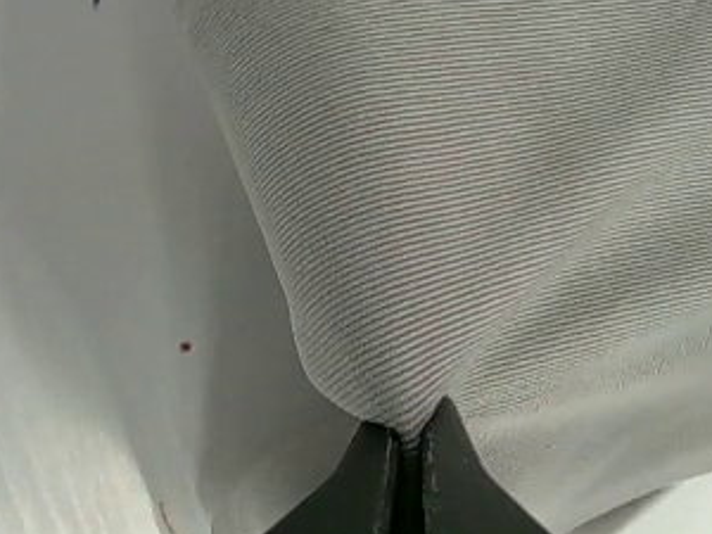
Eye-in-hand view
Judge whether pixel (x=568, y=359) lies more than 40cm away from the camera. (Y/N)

N.

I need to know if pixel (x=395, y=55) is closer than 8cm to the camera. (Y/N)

N.

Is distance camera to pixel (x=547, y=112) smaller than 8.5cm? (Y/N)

N.

